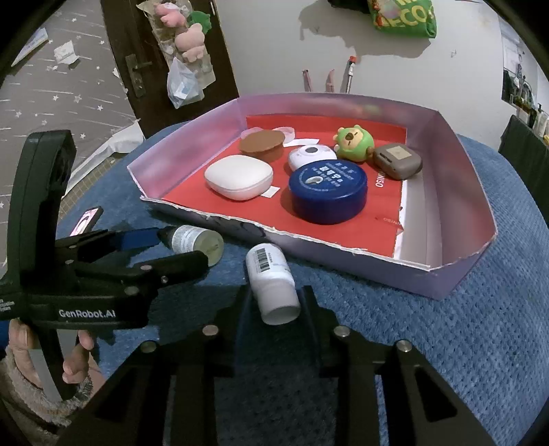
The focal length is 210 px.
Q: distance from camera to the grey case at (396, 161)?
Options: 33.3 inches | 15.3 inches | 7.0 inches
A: 7.0 inches
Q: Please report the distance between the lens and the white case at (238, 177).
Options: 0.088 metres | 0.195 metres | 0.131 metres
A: 0.195 metres
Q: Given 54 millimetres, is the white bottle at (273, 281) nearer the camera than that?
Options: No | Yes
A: No
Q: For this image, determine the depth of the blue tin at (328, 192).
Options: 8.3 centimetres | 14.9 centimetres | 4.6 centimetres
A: 14.9 centimetres
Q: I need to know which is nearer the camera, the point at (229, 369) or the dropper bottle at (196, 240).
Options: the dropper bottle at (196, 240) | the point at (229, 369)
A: the point at (229, 369)
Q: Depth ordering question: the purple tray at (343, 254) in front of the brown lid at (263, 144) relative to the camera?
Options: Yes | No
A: Yes
